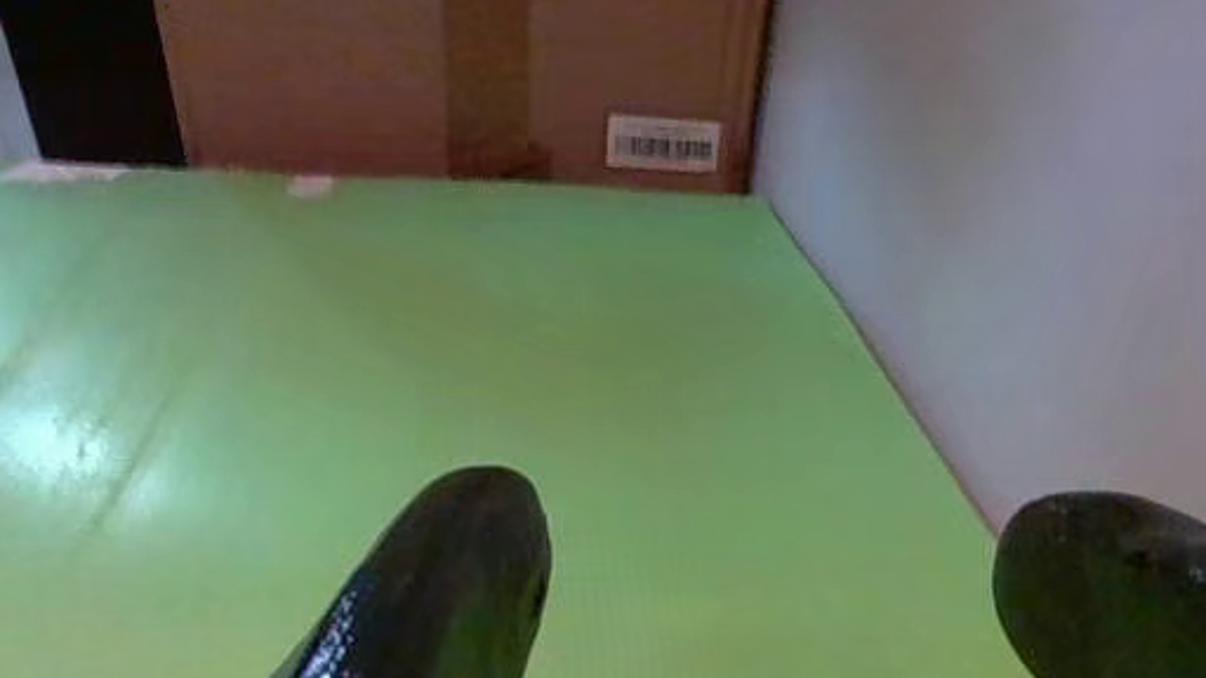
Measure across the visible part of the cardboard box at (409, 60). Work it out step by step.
Real size ≈ 33.1 cm
Edge pixels: (168, 60), (759, 60)
Apparent size = 759 − 168 = 591 px
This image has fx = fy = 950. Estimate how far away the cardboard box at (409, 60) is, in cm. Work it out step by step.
Distance = focal length × real size ÷ apparent size = 950 × 33.1 ÷ 591 = 53.2 cm
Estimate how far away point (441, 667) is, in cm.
6.6
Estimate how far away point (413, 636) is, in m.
0.066
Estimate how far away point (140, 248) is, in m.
0.418
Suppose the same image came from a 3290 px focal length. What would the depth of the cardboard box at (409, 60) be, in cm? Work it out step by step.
Distance = focal length × real size ÷ apparent size = 3290 × 33.1 ÷ 591 = 184.3 cm
